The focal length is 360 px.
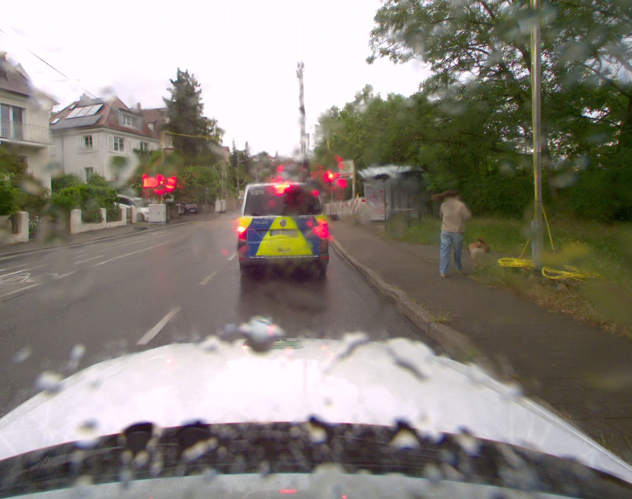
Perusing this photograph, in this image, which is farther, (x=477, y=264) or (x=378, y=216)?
(x=378, y=216)

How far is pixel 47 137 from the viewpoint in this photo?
20.8 meters

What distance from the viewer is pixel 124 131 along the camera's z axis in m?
33.0

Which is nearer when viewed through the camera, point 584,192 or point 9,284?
point 9,284

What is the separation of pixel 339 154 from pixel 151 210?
61.3 feet

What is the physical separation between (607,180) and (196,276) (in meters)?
11.7

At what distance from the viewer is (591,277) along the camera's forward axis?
4.86 metres

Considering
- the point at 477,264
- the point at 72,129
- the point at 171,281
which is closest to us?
the point at 477,264

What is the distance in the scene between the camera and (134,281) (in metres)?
7.07

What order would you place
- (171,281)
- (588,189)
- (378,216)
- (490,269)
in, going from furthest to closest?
(378,216)
(588,189)
(171,281)
(490,269)

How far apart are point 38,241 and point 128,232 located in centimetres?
399

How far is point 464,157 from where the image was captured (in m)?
19.3

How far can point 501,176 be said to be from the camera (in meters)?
16.5

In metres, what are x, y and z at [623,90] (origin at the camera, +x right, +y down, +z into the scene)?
(10.23, -5.37, 13.19)

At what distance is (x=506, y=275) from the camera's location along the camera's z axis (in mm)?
5765

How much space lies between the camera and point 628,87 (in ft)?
48.0

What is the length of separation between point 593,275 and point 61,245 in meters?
14.8

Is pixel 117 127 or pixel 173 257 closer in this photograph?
pixel 173 257

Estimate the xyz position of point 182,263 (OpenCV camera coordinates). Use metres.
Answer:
(-3.39, 0.36, 8.93)

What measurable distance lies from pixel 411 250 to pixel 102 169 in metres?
31.4

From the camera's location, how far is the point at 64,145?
104 ft

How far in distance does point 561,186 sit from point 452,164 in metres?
5.48

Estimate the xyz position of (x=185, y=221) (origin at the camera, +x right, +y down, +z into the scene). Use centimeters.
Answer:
(-999, -206, 2659)
